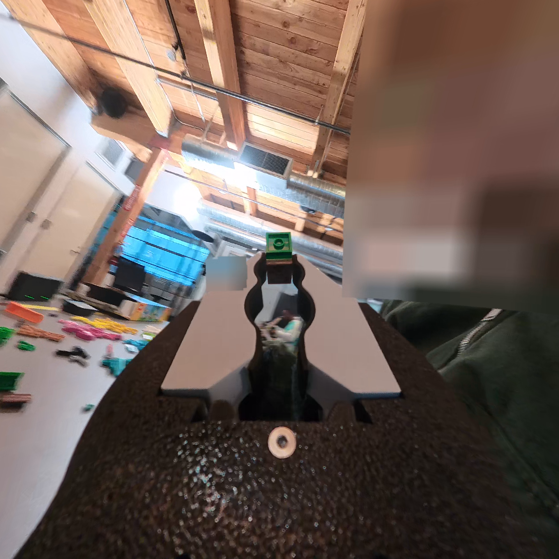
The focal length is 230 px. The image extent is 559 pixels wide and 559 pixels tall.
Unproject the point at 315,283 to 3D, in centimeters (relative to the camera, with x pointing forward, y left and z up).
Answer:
(10.6, -1.6, -0.2)

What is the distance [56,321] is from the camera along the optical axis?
43.9cm

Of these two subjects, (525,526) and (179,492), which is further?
(525,526)

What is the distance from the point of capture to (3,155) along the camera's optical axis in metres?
3.024

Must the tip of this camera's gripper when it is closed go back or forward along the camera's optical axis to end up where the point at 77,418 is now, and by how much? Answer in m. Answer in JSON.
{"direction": "forward", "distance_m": 0.043}

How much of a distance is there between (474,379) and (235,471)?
211 millimetres

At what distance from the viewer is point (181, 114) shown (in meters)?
3.717

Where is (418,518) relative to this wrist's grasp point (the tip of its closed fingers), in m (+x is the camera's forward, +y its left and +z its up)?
(-0.112, -0.024, -0.056)

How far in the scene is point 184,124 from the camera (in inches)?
152.84

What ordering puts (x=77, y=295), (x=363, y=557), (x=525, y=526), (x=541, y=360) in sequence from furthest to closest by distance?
(x=77, y=295) → (x=541, y=360) → (x=525, y=526) → (x=363, y=557)

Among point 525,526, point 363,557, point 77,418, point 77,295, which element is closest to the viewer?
point 363,557

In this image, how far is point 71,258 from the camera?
4.392 m

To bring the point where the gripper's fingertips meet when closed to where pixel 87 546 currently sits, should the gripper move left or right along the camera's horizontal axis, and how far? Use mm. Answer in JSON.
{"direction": "left", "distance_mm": 31}

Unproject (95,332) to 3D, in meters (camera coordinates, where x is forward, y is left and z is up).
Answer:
(0.448, 0.352, -0.100)

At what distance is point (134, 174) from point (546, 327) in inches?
238.48

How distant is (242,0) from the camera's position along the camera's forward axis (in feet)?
6.954

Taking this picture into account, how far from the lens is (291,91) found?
9.077 ft

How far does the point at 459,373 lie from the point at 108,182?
19.546ft

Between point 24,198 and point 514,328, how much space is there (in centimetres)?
518.5

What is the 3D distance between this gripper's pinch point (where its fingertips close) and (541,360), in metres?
0.190

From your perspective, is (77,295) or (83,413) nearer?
(83,413)

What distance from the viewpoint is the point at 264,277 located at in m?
0.130

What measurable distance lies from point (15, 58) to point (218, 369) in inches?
194.23

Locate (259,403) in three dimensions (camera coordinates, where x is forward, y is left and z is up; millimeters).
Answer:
(219, 19, -116)

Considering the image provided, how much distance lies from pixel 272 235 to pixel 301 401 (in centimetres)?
15.1

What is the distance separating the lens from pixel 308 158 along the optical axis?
363.3 centimetres

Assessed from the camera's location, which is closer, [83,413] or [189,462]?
[189,462]
